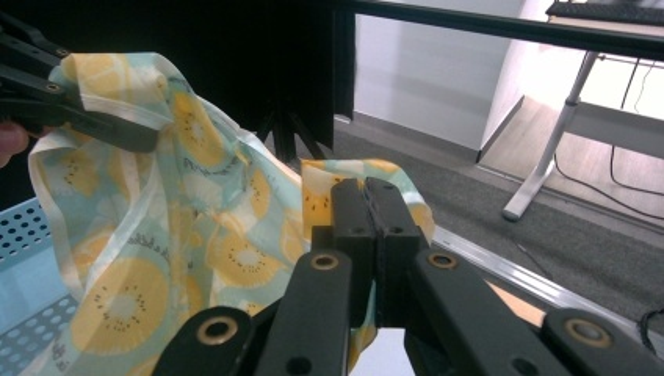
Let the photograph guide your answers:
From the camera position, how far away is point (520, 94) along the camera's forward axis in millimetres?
2006

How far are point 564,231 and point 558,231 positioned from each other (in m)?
0.025

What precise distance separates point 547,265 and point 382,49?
1217 mm

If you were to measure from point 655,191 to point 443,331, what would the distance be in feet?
6.746

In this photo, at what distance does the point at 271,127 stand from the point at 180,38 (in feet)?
1.914

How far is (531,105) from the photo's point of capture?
7.089ft

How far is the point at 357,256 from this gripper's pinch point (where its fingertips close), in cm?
3.4

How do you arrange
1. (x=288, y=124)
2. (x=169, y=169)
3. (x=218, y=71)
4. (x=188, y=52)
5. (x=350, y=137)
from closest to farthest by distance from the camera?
(x=169, y=169)
(x=188, y=52)
(x=218, y=71)
(x=288, y=124)
(x=350, y=137)

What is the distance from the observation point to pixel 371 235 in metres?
0.080

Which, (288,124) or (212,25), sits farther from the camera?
(288,124)

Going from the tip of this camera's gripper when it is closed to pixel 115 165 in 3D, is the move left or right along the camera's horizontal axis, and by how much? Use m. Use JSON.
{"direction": "left", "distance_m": 0.122}

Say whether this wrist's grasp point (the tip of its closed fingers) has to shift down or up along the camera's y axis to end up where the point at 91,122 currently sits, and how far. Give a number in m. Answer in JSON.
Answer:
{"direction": "up", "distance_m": 0.038}

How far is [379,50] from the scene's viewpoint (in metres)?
1.739

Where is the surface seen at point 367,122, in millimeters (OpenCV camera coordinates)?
(212, -382, 2017)

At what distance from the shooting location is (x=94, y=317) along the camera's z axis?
15.2 centimetres

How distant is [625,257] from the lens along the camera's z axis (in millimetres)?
1256

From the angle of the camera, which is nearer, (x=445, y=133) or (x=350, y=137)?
(x=445, y=133)

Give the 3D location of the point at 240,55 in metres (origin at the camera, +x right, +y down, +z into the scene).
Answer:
(-0.366, -0.530, 1.364)

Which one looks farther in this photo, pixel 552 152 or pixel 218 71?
pixel 552 152

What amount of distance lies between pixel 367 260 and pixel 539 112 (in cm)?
243.1

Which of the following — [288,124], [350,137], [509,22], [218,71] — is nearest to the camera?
[509,22]

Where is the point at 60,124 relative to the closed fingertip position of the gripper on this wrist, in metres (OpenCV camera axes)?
(-0.140, -0.037, 0.051)

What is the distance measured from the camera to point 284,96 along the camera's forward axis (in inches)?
61.78

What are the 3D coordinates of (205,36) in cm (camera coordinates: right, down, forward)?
(-45.1, -54.2, 121.9)

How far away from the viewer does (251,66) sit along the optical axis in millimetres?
1430

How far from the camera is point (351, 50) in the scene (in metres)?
1.808
